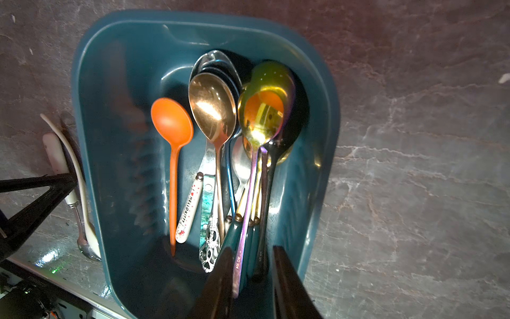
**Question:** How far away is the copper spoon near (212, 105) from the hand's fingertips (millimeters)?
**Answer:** 101 millimeters.

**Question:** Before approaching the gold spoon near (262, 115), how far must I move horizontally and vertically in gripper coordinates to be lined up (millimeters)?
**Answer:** Right 6 millimeters, up 56 millimeters.

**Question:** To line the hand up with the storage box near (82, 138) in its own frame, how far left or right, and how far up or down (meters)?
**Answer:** Left 0.12 meters, up 0.04 meters.

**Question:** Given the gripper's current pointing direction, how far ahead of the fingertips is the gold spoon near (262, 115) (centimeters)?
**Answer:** 6 centimeters.

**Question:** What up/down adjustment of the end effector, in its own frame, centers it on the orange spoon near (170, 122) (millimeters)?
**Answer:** Up 42 millimeters.

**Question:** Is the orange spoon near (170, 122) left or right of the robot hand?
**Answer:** Left.

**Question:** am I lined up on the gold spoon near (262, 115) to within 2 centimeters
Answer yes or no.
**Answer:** No.

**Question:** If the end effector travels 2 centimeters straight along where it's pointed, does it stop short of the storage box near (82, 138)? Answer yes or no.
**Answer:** Yes.

